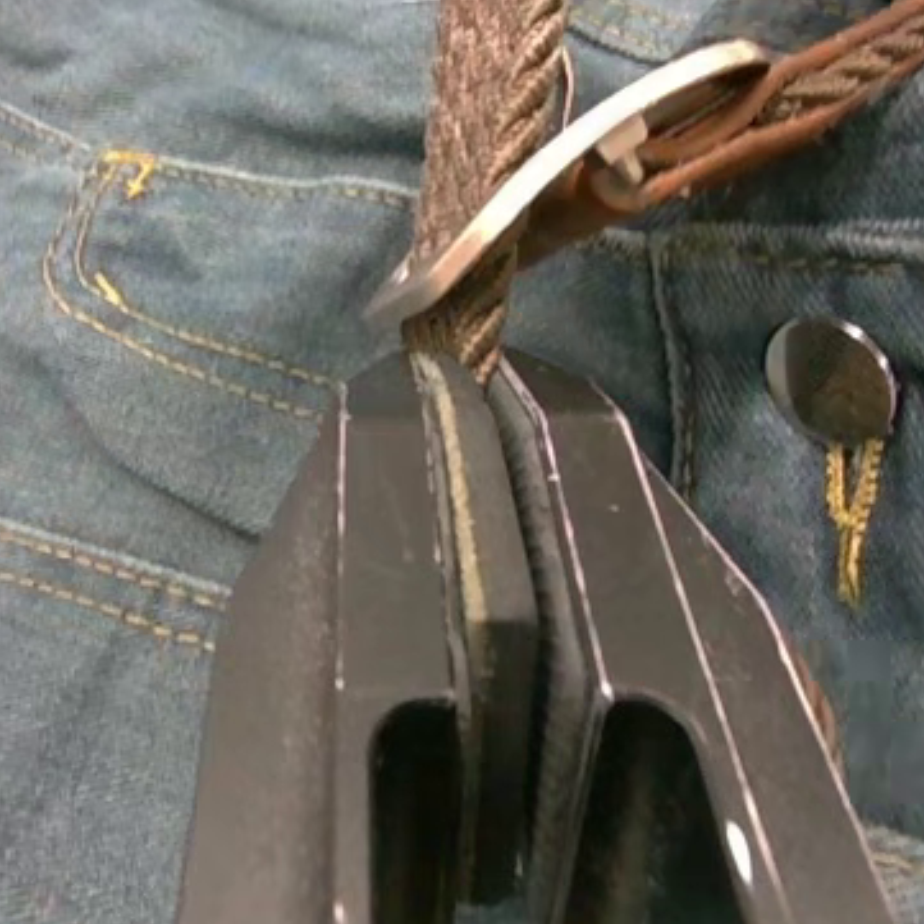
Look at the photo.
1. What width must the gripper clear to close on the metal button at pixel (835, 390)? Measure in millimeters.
11mm
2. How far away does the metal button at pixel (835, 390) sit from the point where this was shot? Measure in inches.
3.8in
